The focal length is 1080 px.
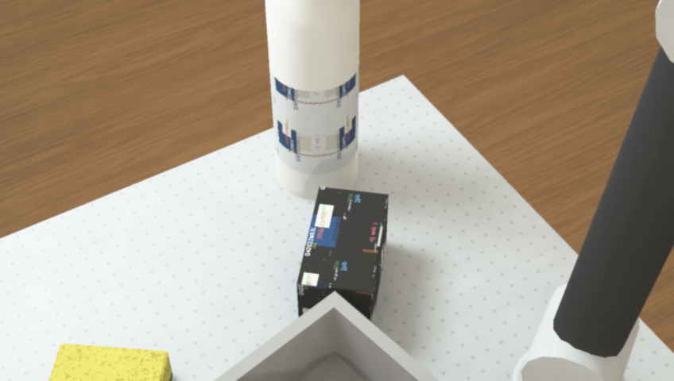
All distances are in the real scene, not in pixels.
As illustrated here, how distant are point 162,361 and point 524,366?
0.319m

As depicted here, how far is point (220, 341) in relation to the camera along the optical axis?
1020mm

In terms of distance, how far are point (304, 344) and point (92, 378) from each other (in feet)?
0.620

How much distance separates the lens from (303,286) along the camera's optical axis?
3.200 feet

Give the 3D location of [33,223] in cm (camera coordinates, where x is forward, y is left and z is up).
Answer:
(197.8, 55.7, -6.1)

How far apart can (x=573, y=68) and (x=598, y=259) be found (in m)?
1.546

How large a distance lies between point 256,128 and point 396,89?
35.95 inches

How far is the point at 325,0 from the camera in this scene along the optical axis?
3.169 ft

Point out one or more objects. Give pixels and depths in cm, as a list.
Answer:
- box (344,249): 100.0 cm

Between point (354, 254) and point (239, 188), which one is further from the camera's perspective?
point (239, 188)

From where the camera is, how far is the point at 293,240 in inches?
43.47

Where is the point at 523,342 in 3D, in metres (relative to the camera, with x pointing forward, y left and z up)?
(1.017, -0.176, -0.144)

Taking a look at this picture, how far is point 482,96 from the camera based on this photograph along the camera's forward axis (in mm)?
2207

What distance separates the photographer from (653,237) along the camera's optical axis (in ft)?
2.431

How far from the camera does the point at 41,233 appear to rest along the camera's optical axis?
1113 millimetres

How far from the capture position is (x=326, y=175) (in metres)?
1.115

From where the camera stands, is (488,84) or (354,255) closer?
(354,255)

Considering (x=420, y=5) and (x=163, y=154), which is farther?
(x=420, y=5)
